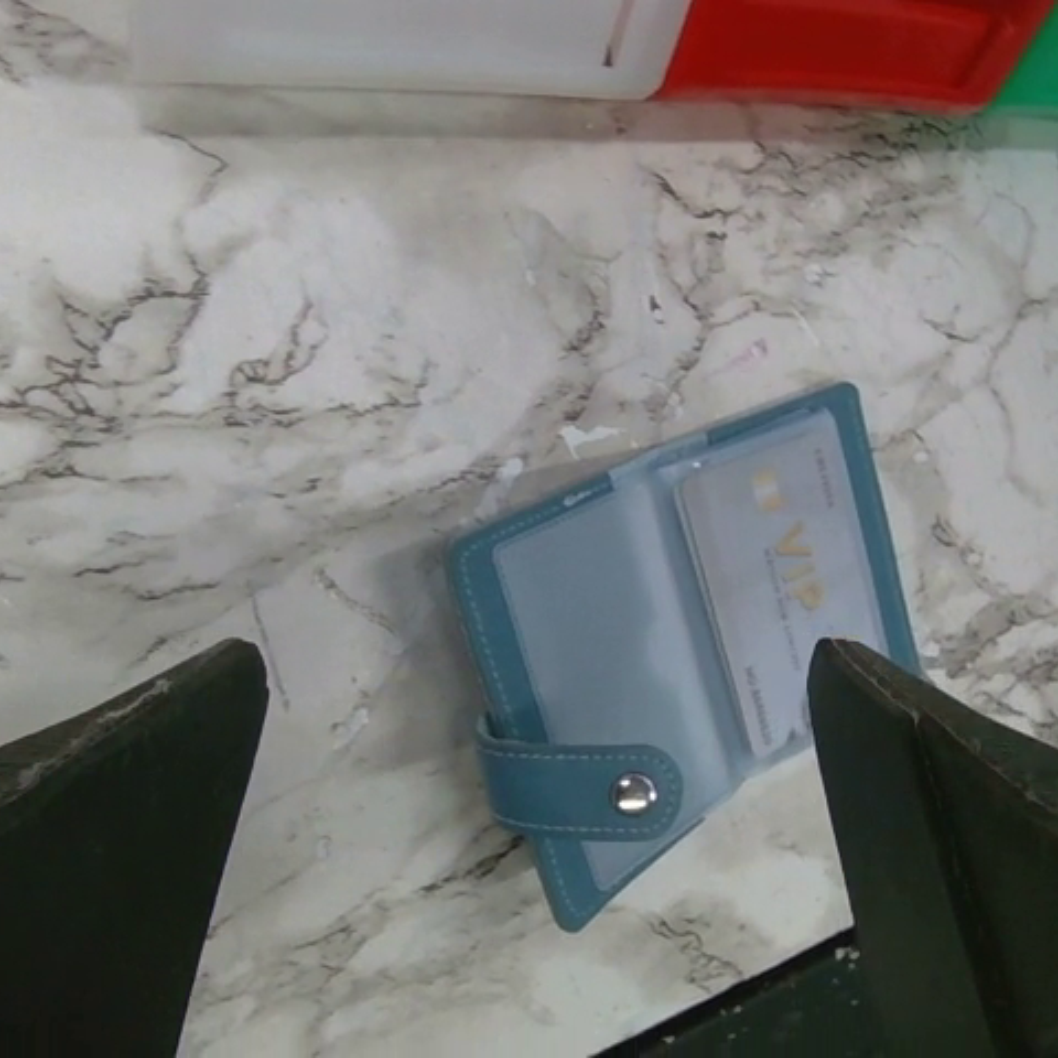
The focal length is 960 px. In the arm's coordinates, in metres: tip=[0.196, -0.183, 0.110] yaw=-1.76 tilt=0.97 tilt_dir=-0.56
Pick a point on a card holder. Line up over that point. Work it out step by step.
Card holder: pixel (644, 640)
Spot straight below the gripper: (365, 617)
Offset right in the image ≈ 0.073 m
Offset up in the image ≈ -0.007 m
Image right, in the arm's axes = (cos(yaw), sin(yaw)) = (cos(-1.76), sin(-1.76)) = (-0.188, -0.982)
Image up, in the arm's axes = (-sin(yaw), cos(yaw)) = (0.982, -0.188)
Move = offset right × image right + offset up × image up = 0.073 × (-0.188, -0.982) + (-0.007) × (0.982, -0.188) = (-0.021, -0.070) m
New position = tip + move = (0.196, -0.183) + (-0.021, -0.070) = (0.175, -0.253) m
Length of the move = √((-0.021)² + (-0.070)²) = 0.073 m
Lined up before moving (within 0.02 m)? 0.073 ≥ 0.02, so no
